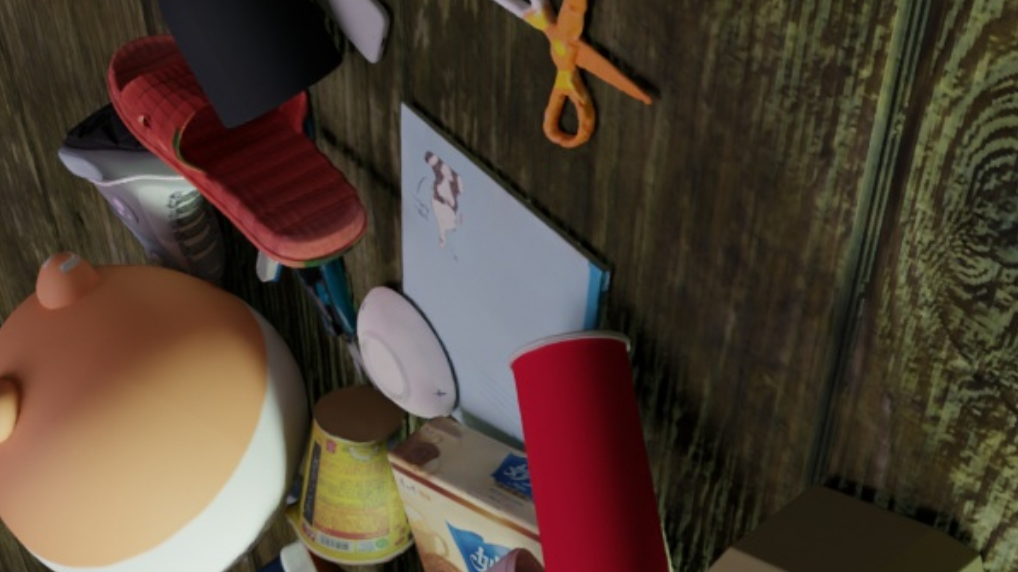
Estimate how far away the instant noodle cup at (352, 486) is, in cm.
120.8
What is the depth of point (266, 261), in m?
1.126
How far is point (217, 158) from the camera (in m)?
1.017
